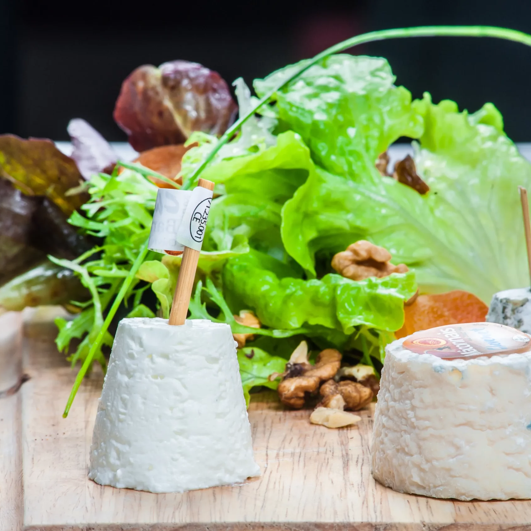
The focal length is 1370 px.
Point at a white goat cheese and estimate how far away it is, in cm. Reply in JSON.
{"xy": [474, 423], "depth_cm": 38.1}
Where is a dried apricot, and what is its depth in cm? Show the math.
Location: (442, 311)
Edges: (394, 332), (484, 303)
Size in pixels = sqrt((484 - 394)**2 + (332 - 303)**2) = 95 px
Physical size ~ 3.3 cm
Distance = focal length * physical size / size in pixels = 1370 * 3.3 / 95 = 47.6 cm
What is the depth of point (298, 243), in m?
0.481
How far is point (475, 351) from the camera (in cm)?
38.8
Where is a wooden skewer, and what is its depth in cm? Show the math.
Location: (186, 276)
Edges: (176, 324), (207, 180)
Size in pixels = sqrt((207 - 176)**2 + (324 - 180)**2) = 147 px
Physical size ~ 4.2 cm
Distance = focal length * physical size / size in pixels = 1370 * 4.2 / 147 = 39.1 cm
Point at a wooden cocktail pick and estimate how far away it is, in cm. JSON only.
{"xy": [530, 238], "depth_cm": 44.1}
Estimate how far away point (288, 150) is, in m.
0.474
